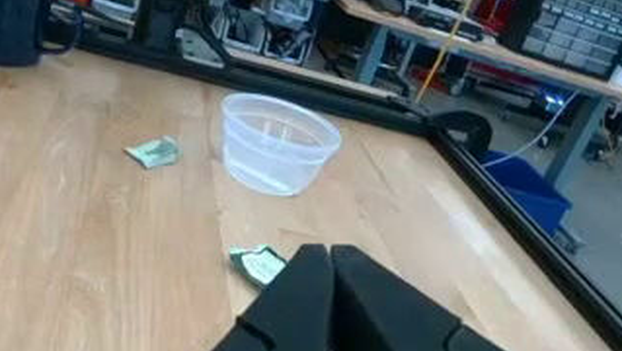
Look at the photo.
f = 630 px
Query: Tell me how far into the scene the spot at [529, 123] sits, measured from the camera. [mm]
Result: 4494 mm.
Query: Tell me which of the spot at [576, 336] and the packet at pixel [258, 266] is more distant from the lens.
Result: The spot at [576, 336].
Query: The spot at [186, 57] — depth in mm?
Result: 717 mm.
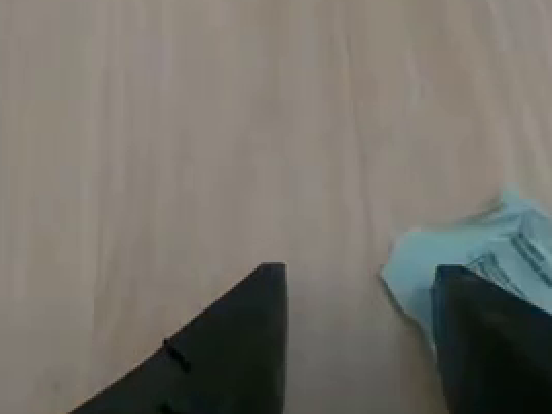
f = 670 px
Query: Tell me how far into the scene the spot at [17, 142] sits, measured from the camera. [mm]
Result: 109 mm.
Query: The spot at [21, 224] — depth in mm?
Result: 105 mm.
